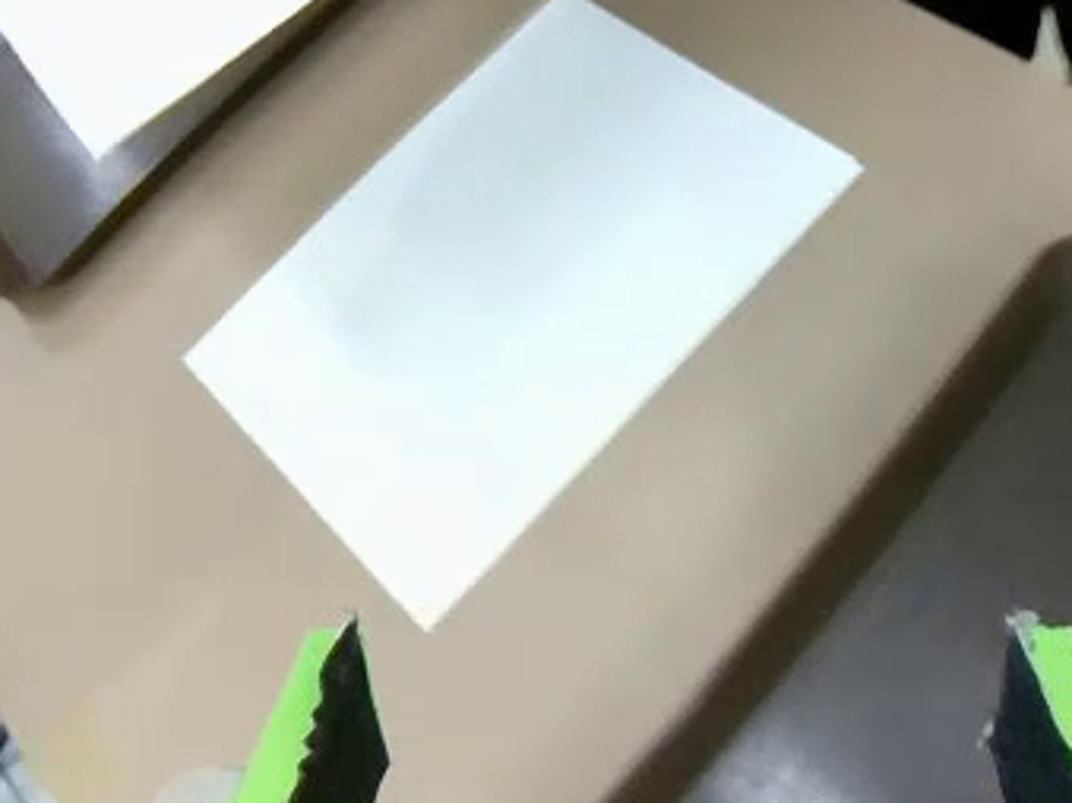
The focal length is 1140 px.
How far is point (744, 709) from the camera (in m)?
0.428
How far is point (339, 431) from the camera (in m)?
0.529
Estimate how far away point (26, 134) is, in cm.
67.6
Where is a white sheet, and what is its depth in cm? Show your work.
Position in the image: (482, 311)
Endpoints: (305, 495), (707, 75)
Apparent span = sqrt((707 - 305)^2 + (495 - 75)^2) = 581 px
Actual span ≈ 29.4 cm
Depth = focal length * actual span / apparent span = 1140 * 29.4 / 581 = 57.7 cm
